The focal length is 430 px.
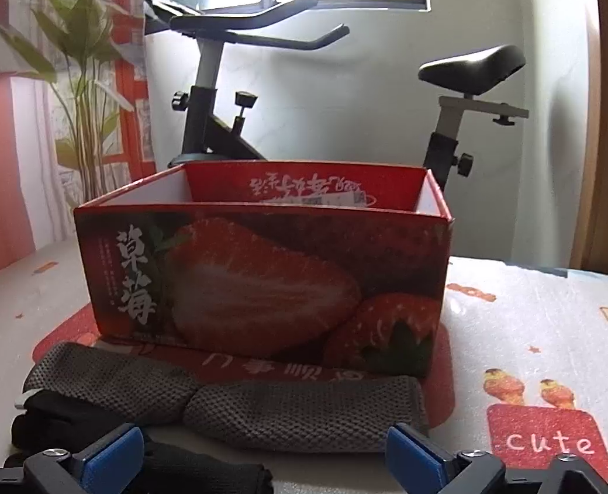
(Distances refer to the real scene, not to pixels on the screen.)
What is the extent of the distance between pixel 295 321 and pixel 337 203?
0.730ft

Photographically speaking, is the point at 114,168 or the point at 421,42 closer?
the point at 114,168

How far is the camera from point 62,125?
0.686m

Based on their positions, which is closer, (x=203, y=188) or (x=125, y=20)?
(x=203, y=188)

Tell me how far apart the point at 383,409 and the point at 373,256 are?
0.103 meters

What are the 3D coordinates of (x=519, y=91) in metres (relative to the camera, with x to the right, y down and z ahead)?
(0.588, -0.447, 1.044)

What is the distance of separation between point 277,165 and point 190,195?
0.121 m

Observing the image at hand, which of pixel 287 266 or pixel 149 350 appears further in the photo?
pixel 149 350

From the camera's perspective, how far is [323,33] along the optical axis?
3.836 feet

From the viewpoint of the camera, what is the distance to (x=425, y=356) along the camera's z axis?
1.033ft

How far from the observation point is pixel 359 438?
0.232 metres

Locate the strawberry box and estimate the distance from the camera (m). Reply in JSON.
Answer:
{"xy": [261, 279], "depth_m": 0.322}

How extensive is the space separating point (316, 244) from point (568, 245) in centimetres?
62.0

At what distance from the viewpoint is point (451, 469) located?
9.3cm

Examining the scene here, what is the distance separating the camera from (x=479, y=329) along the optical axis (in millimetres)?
393

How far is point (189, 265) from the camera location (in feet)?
1.087

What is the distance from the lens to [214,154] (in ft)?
3.499

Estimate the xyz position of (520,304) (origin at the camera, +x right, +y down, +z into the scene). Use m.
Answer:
(0.243, 0.055, 0.444)
